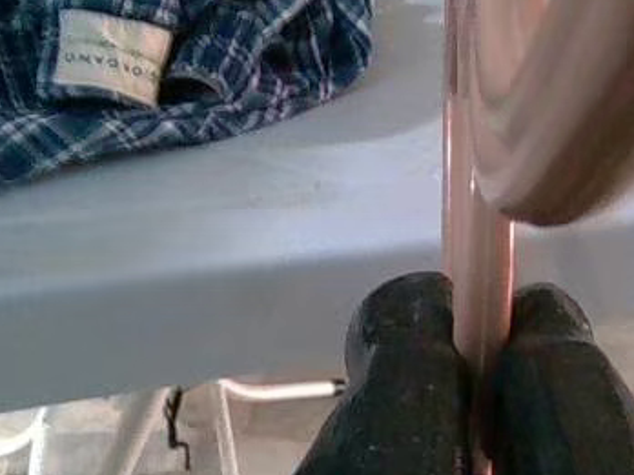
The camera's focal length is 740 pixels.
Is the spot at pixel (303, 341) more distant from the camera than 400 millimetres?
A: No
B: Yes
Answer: A
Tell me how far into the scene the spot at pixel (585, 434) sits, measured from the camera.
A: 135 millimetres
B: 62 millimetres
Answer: B
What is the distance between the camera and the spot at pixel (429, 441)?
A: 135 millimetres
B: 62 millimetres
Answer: B
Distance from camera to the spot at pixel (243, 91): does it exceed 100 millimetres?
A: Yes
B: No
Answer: A
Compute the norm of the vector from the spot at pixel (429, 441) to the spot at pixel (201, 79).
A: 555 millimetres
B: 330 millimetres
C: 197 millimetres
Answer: C
